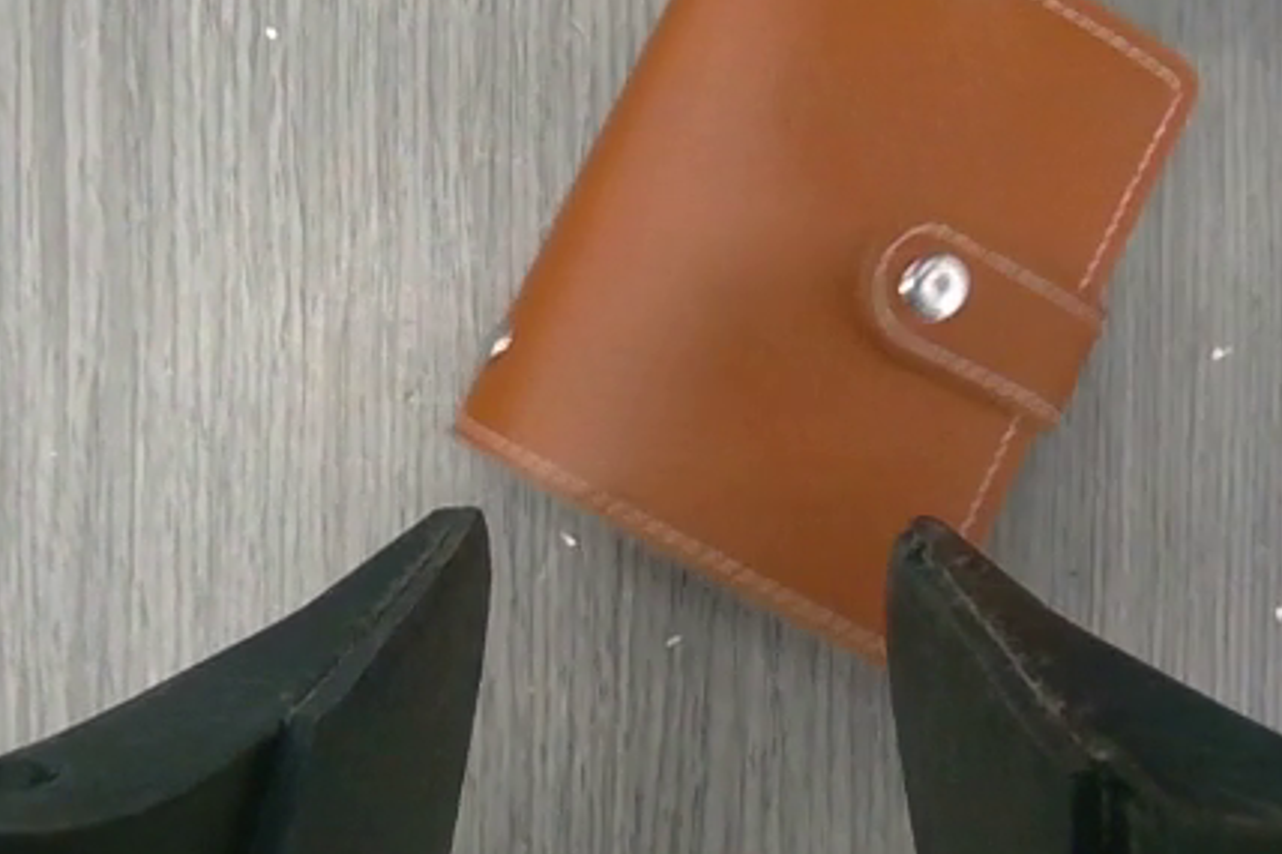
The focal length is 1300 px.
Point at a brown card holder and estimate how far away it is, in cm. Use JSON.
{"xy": [777, 379], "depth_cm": 18.3}
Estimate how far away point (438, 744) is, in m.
0.123
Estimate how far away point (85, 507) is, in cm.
20.3
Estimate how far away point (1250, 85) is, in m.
0.215
